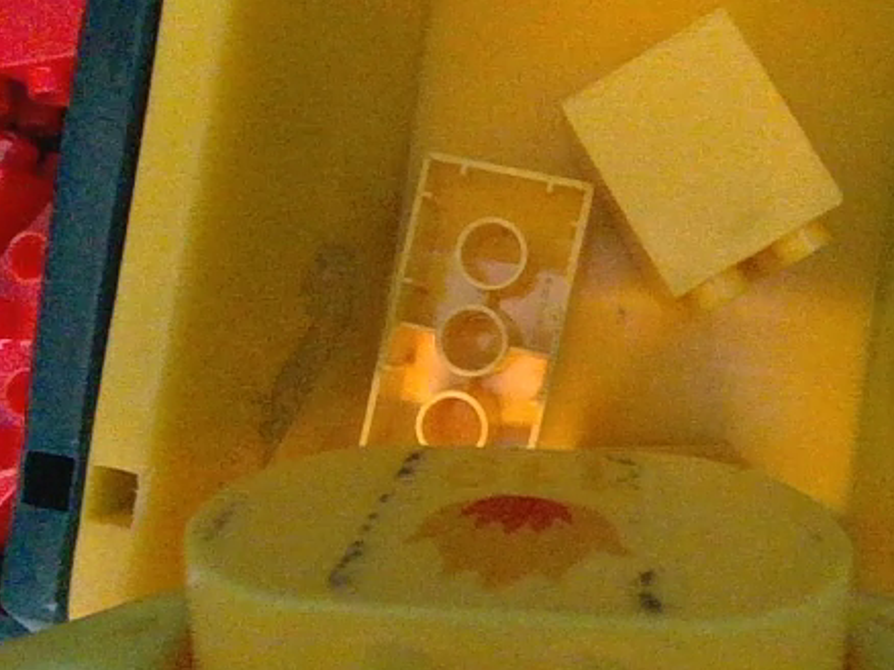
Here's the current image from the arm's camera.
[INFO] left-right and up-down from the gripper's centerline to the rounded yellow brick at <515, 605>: right 0 inches / up 1 inch
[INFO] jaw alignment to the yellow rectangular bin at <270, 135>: left 1 inch / up 2 inches
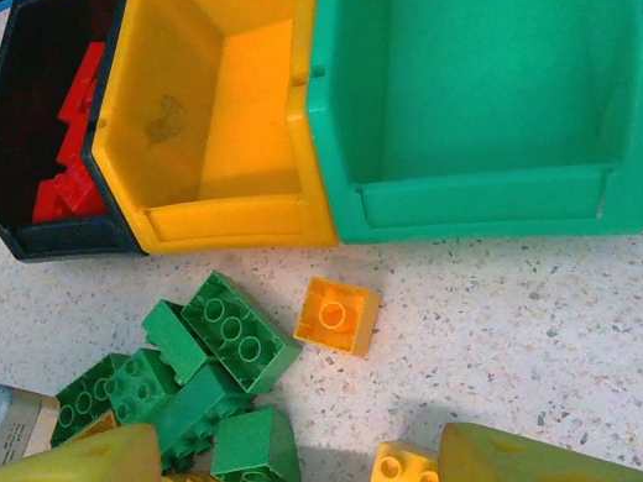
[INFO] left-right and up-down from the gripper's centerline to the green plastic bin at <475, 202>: right 3 inches / up 0 inches
